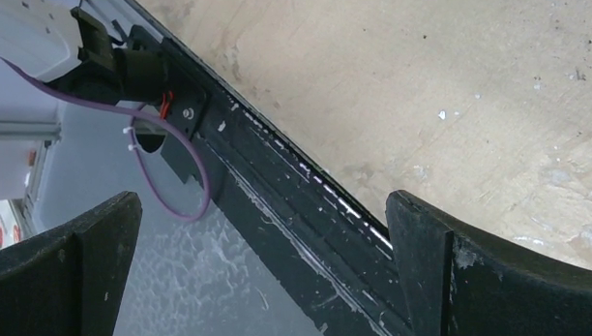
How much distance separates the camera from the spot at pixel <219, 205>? 46.3 cm
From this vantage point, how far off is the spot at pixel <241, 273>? 44.4 cm
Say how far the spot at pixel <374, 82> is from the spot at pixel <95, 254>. 27.6 cm
